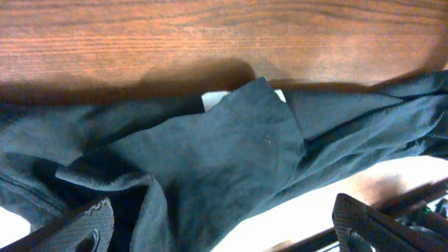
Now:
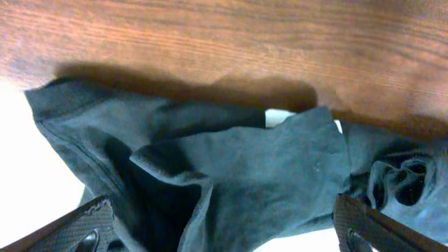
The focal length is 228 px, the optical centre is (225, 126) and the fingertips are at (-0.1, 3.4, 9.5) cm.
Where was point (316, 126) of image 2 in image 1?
[256, 99]
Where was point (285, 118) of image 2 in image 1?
[221, 98]
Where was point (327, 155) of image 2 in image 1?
[274, 126]
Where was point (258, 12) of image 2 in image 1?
out of view
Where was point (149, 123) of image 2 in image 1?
[76, 134]
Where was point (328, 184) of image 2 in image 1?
[283, 153]
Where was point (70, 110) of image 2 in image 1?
out of view
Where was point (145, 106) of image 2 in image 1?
[65, 118]
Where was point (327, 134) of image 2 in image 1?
[268, 105]
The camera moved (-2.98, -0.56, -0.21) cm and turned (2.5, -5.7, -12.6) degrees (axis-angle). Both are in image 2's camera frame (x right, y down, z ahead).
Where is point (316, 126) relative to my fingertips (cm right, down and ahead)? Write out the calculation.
Match in image 1: (256, 99)
Lens distortion: small
Corrected for the turn = (256, 99) rotated by (-2.5, 5.7, 12.6) degrees = (283, 119)
Parallax in x = 283 − 316 = -33 px
Pixels from centre = 283 − 225 = 58 px
Depth = (focal length × move right − pixels from centre × move ahead) ÷ parallax = (228 × (-2.98) − 58 × (-0.21)) ÷ (-33) = (-679.44 − (-12.18)) ÷ (-33) = -667.26 ÷ (-33) = 20.2 cm
Right of the camera = (x − centre x) × depth ÷ focal length = (316 − 225) × 20.2 ÷ 228 = 8.1 cm
Down from the camera = (y − centre y) × depth ÷ focal length = (126 − 126) × 20.2 ÷ 228 = 0.0 cm
From the fingertips = (right, down, depth) − fingertips = (8.1, 0.0, 20.2) − (-0.1, 3.4, 9.5) = (8.2, -3.4, 10.7) cm
Would the fingertips close on that exact spot? no
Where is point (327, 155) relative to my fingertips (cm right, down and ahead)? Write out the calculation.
Match in image 1: (274, 126)
Lens distortion: small
Corrected for the turn = (274, 126) rotated by (-2.5, 5.7, 12.6) degrees = (296, 150)
Parallax in x = 296 − 327 = -31 px
Pixels from centre = 296 − 225 = 71 px
Depth = (focal length × move right − pixels from centre × move ahead) ÷ parallax = (228 × (-2.98) − 71 × (-0.21)) ÷ (-31) = (-679.44 − (-14.91)) ÷ (-31) = -664.53 ÷ (-31) = 21.4 cm
Right of the camera = (x − centre x) × depth ÷ focal length = (327 − 225) × 21.4 ÷ 228 = 9.6 cm
Down from the camera = (y − centre y) × depth ÷ focal length = (155 − 126) × 21.4 ÷ 228 = 2.7 cm
From the fingertips = (right, down, depth) − fingertips = (9.6, 2.7, 21.4) − (-0.1, 3.4, 9.5) = (9.7, -0.7, 11.9) cm
Would the fingertips close on that exact spot? no
